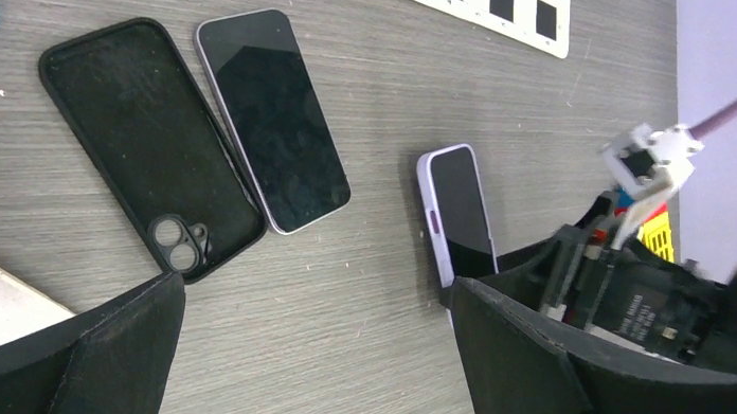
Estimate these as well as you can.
Can you tell me which way the gripper should slide sideways to avoid the phone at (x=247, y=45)?
a) right
b) left

a

would the gripper's fingertips end up short of the phone after going 43 cm forward?
a) Yes
b) No

b

